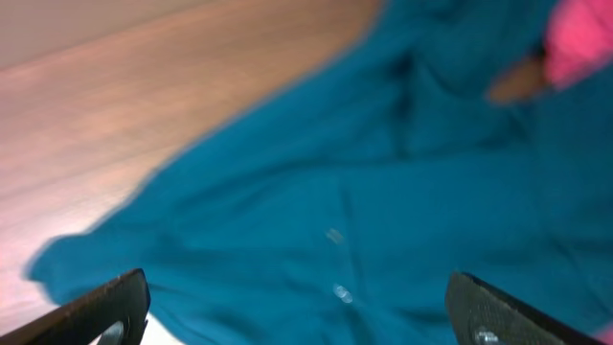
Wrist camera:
- can u tell if the blue shirt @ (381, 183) is left or right of gripper
= right
- Is the blue shirt still farther away than 100 mm along the line the tool tip is pointing?
= yes
